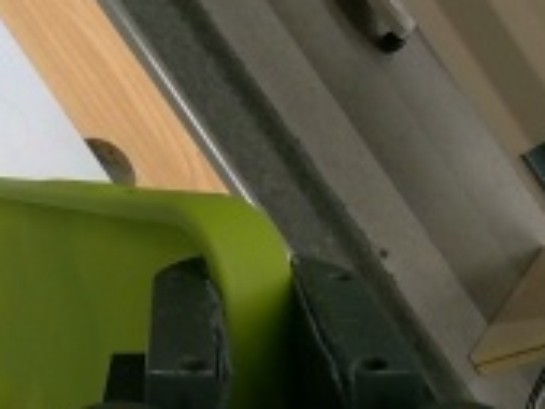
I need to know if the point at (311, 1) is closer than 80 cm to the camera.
no
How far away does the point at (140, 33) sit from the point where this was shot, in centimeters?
144.6 cm
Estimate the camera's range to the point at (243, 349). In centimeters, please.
9.3 cm
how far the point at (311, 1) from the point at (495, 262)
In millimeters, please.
822 mm
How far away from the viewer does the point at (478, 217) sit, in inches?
75.8 in
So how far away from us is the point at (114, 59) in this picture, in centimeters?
49.7 cm
